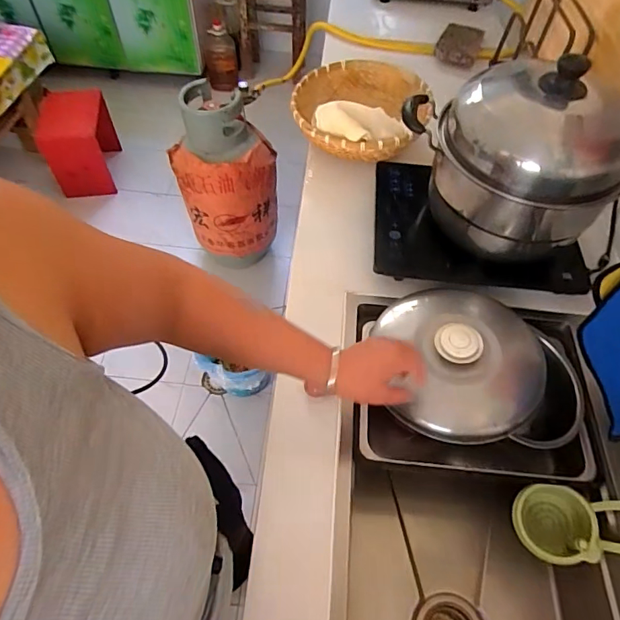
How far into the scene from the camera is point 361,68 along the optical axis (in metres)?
1.031

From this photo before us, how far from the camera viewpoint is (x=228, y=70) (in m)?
2.361

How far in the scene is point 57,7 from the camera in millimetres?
2023

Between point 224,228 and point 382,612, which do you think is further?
point 224,228

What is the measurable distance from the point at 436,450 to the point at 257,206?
1033mm

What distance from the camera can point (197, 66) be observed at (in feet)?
7.481

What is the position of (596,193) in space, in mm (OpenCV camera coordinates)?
(392, -160, 611)

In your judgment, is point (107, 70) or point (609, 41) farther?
point (107, 70)

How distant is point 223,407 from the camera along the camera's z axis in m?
1.518

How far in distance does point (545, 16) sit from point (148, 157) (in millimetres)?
1688

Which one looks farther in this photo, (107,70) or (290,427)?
(107,70)

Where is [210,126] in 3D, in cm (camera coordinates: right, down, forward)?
(-29.4, -54.2, 131.9)

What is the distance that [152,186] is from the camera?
204.5 cm

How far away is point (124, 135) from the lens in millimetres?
2175

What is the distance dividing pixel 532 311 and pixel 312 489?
0.473m

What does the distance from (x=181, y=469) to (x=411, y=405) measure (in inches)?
15.84

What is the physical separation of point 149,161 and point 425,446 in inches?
73.78

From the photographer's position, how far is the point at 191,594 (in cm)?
29.9

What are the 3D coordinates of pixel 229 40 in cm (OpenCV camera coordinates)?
(-41.2, -138.7, 228.2)

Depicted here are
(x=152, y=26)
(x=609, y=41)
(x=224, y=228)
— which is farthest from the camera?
(x=152, y=26)

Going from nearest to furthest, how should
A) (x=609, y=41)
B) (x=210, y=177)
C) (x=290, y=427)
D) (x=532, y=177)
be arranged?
1. (x=532, y=177)
2. (x=290, y=427)
3. (x=609, y=41)
4. (x=210, y=177)

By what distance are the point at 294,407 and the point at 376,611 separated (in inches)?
14.15

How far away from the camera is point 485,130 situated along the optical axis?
62.6 cm
